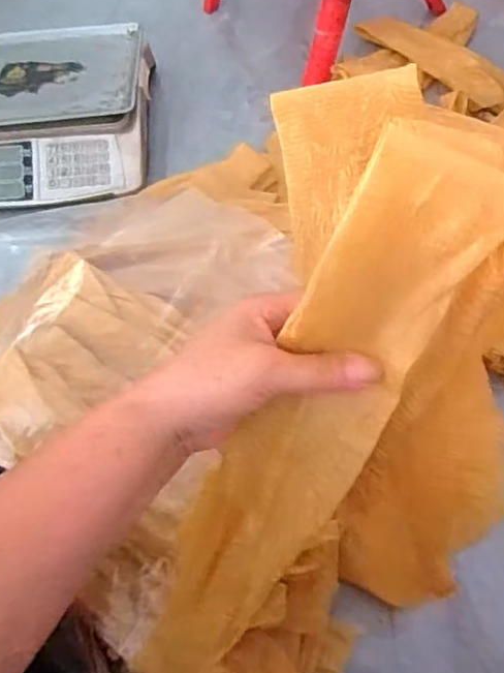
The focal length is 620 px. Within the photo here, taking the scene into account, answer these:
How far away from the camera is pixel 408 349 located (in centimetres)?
32.9

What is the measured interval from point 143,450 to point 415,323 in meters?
0.15

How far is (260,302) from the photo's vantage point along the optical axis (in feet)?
1.19

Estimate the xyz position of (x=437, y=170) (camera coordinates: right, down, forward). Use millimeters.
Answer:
(83, -74, 261)

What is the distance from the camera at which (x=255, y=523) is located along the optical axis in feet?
1.30

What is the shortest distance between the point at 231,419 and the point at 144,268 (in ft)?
1.44

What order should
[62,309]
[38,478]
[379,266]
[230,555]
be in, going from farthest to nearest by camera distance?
[62,309] → [230,555] → [38,478] → [379,266]

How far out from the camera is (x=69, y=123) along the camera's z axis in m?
1.00

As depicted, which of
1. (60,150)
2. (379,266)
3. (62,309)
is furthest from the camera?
(60,150)

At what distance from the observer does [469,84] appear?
100.7 centimetres

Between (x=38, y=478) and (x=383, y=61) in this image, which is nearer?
(x=38, y=478)

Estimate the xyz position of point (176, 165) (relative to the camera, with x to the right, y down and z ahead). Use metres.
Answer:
(-0.148, -0.334, 1.179)

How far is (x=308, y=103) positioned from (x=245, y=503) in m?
0.24

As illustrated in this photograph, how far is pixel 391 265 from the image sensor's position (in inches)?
11.87

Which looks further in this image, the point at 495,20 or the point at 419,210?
the point at 495,20

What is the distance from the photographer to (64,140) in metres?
1.01

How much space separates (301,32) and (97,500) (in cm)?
128.5

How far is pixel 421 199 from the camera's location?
0.27 meters

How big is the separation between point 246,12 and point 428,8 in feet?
1.29

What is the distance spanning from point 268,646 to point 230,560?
1.019 feet

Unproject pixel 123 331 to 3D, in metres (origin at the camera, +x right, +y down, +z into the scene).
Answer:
(-0.144, -0.011, 0.729)

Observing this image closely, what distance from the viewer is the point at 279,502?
388mm

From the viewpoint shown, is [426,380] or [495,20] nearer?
[426,380]
